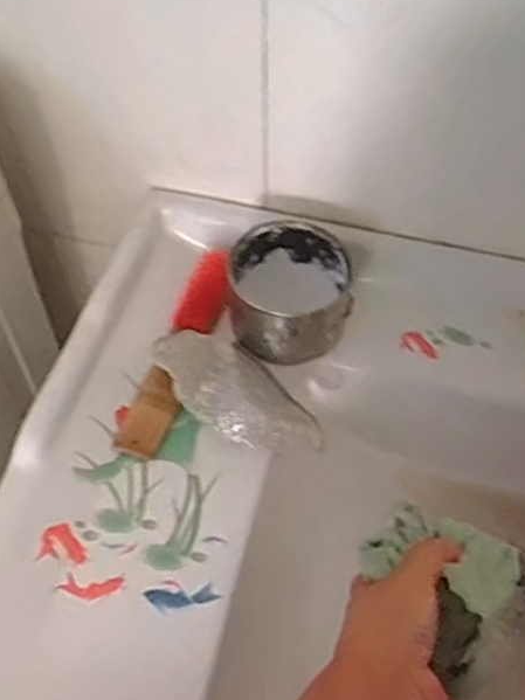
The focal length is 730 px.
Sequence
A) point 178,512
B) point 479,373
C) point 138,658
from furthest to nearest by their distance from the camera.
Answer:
1. point 479,373
2. point 178,512
3. point 138,658

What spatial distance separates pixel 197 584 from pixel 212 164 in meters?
0.35

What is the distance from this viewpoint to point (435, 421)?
66.1 cm

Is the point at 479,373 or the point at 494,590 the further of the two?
the point at 479,373

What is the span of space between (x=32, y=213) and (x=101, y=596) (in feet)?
1.32

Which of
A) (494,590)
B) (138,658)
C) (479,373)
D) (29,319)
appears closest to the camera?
(494,590)

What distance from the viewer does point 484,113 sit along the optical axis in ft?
1.77

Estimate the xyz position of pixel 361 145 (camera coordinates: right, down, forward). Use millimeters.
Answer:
(84, -174, 602)

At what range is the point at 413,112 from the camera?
558mm

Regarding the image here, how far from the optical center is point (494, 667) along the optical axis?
60.9cm

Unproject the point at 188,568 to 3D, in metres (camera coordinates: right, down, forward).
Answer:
(-0.051, 0.152, 0.527)

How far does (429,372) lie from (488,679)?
0.25m

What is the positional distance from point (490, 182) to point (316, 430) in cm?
25.0

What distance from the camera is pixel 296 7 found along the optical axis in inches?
19.33

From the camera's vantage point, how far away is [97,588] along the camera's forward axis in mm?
519

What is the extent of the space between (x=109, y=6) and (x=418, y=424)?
44.1cm

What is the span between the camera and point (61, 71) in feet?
1.99

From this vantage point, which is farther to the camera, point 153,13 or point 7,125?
point 7,125

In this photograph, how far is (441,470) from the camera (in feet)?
2.27

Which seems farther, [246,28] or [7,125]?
[7,125]

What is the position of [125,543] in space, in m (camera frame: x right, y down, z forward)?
(-0.097, 0.137, 0.537)

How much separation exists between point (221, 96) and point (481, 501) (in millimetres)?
430

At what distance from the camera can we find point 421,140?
1.909 ft
